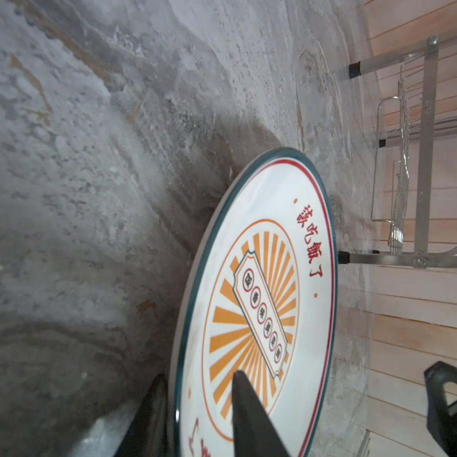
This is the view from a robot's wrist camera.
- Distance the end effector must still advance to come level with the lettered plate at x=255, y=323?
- Roughly 0.06 meters
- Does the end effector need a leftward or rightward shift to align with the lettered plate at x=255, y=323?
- Right
